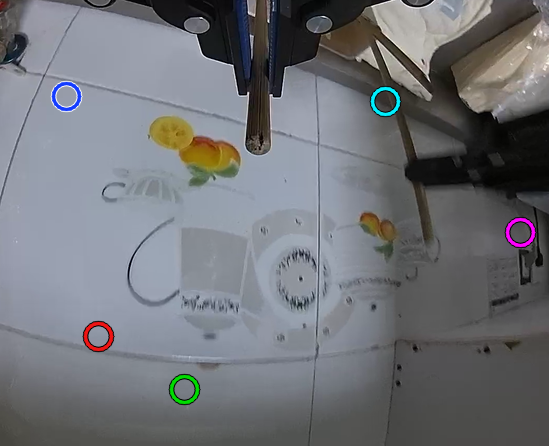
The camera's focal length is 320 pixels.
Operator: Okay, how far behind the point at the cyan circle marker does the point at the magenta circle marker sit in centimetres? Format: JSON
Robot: {"answer_cm": 17.9}
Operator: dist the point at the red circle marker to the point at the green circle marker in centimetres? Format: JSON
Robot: {"answer_cm": 8.9}
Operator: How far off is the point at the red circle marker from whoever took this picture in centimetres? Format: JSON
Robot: {"answer_cm": 23.6}
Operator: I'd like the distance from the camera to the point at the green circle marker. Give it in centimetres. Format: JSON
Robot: {"answer_cm": 26.0}
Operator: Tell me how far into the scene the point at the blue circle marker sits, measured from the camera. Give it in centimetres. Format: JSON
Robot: {"answer_cm": 25.3}
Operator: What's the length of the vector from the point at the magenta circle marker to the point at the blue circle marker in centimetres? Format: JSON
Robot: {"answer_cm": 92.9}
